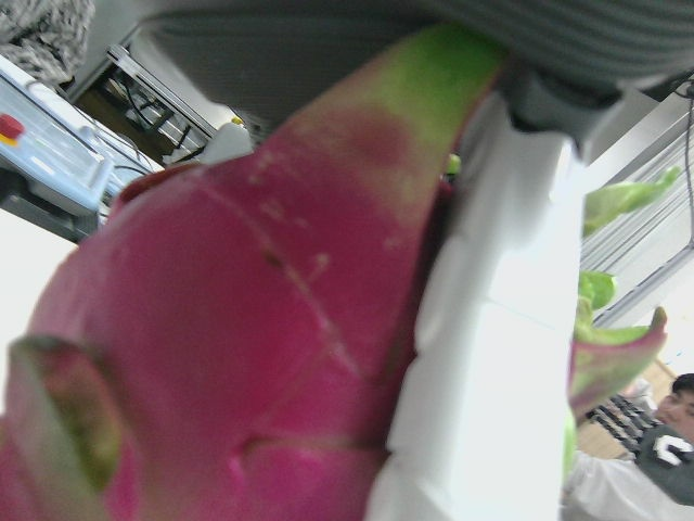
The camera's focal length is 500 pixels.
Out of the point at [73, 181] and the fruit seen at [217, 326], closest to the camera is the fruit seen at [217, 326].
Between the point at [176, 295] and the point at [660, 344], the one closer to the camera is the point at [176, 295].
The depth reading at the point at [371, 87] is 74 millimeters.
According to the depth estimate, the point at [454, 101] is 73 millimeters from the camera.
